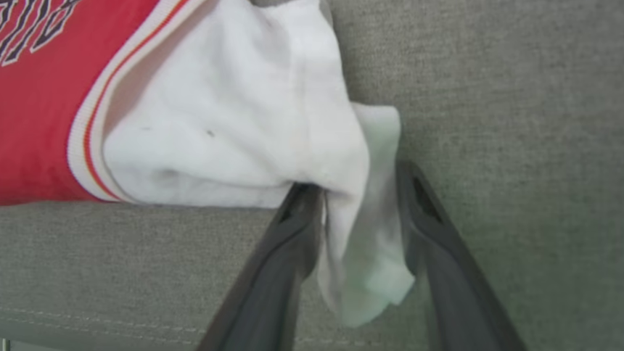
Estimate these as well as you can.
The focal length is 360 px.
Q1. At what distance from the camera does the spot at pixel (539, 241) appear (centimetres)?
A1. 10.1 centimetres.

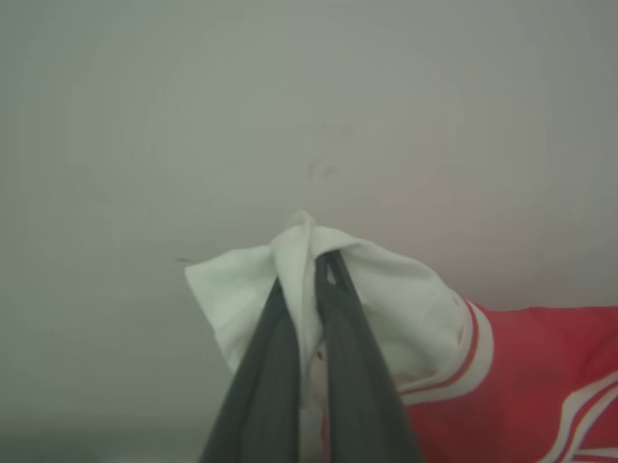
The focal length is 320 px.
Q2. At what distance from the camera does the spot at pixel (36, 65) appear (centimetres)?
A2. 21.6 centimetres.

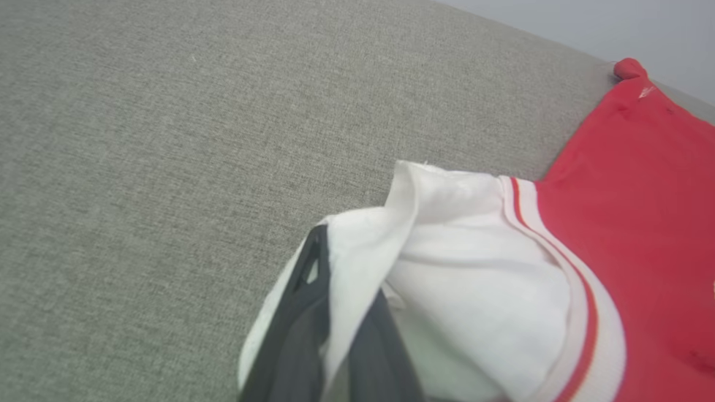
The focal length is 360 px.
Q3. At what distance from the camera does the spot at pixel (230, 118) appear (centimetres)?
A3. 18.5 centimetres.

